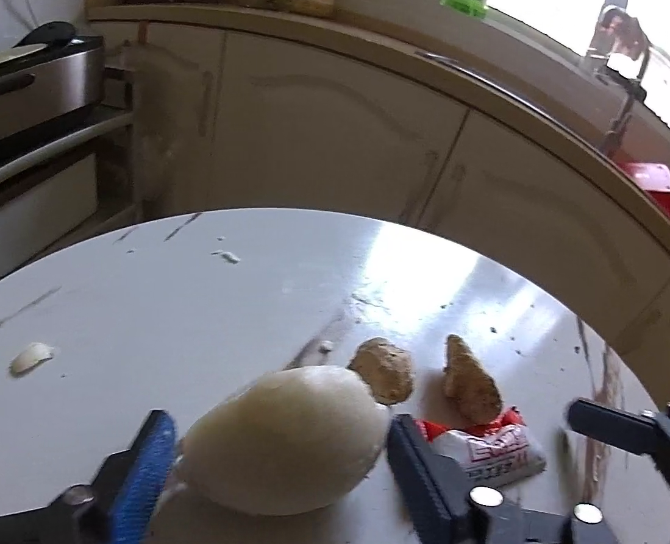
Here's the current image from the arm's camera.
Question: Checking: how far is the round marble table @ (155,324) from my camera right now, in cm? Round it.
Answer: 17 centimeters

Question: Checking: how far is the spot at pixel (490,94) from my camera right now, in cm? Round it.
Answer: 46 centimeters

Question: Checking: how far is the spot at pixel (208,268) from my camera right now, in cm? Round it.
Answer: 21 centimeters

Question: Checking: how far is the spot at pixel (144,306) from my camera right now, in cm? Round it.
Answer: 18 centimeters

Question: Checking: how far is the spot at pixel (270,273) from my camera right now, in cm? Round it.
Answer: 22 centimeters

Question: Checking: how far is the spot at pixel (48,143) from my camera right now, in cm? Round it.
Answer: 50 centimeters

